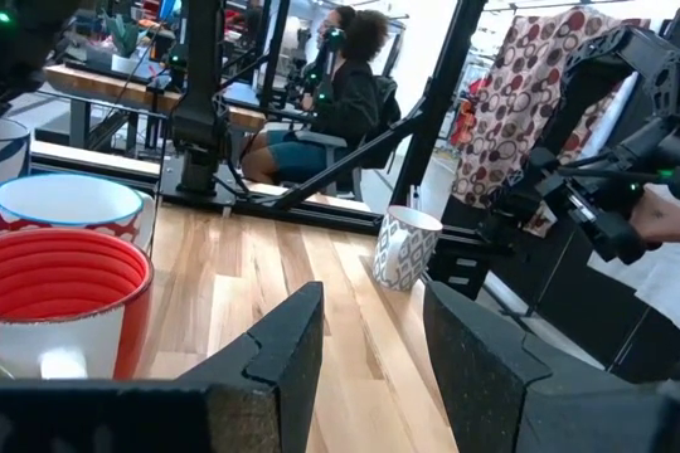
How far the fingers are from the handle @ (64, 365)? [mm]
142 mm

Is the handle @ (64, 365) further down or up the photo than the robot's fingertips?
down

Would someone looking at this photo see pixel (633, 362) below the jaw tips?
yes

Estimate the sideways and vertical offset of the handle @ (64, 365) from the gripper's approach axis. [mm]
left 125 mm, then down 54 mm

